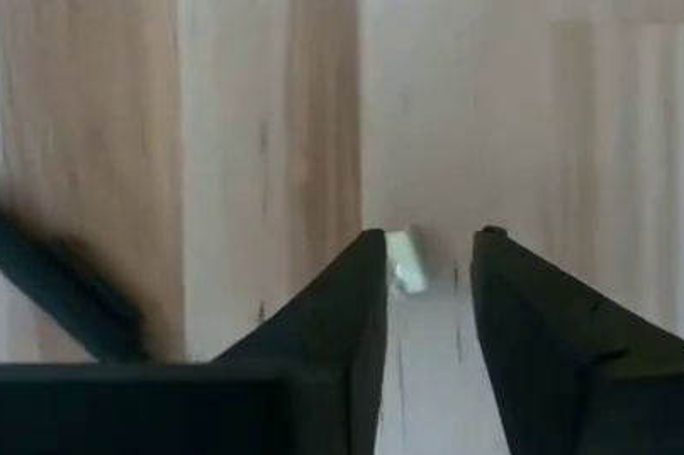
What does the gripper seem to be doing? Picking up or putting down a small pale object
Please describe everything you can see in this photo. Two dark gripper jaws reach in from the bottom over a light wooden surface with planks in varying shades of brown. A small pale object lies between the jaws, close to the tip of the left one. At the left side there is also a long dark object, and the picture is somewhat blurry.
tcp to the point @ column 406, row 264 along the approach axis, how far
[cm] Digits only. 2.1
